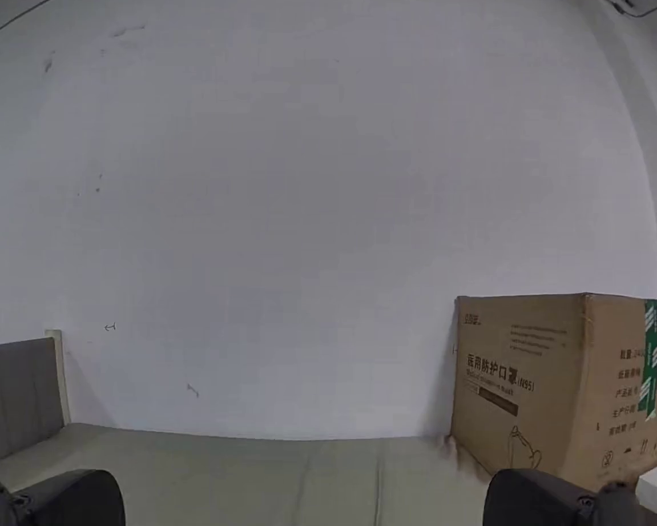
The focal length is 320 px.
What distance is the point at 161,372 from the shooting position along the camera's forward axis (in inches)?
38.96

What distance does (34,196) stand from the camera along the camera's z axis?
104.9cm

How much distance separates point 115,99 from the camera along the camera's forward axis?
112.4cm

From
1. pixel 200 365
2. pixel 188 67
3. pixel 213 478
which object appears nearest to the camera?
pixel 213 478

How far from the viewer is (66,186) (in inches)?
41.78

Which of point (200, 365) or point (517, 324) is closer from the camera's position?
point (517, 324)

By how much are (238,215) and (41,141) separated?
3.719 feet

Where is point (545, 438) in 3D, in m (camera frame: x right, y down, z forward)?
(0.485, 0.351, 0.532)

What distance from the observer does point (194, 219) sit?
106.7cm

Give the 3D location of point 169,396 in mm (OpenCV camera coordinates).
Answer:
(-563, 457, 979)

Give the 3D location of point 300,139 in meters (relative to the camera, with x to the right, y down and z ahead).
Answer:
(-0.093, -0.449, 1.125)

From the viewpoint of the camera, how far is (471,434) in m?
0.860

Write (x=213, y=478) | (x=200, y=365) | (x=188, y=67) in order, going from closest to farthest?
(x=213, y=478), (x=200, y=365), (x=188, y=67)

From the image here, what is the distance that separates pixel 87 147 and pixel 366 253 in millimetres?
1237

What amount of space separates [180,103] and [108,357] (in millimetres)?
1032

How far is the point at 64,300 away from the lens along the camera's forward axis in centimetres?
99.9

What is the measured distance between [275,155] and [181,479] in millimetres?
1061

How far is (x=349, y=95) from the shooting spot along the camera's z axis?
3.808 ft

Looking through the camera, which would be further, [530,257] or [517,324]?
[530,257]

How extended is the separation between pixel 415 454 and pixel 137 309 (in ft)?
3.491

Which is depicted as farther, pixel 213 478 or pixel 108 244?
pixel 108 244

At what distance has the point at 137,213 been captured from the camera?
1060 millimetres

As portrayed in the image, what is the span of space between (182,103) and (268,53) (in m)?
0.399
